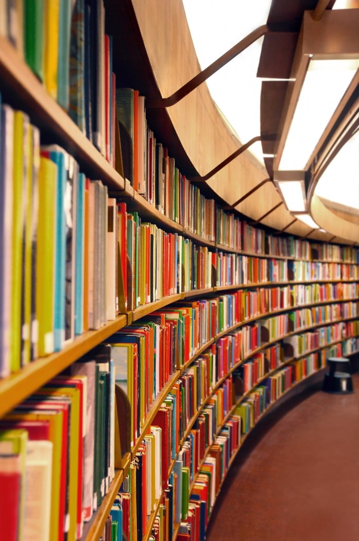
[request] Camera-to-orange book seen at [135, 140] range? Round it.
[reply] 1.4 metres
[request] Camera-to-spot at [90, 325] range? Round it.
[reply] 1.1 metres
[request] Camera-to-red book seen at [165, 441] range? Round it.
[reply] 1.6 metres
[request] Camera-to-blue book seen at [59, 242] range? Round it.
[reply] 0.9 metres
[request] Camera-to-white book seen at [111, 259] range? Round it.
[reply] 1.2 metres
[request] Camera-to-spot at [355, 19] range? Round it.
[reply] 1.3 metres
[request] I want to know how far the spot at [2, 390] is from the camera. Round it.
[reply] 0.8 metres
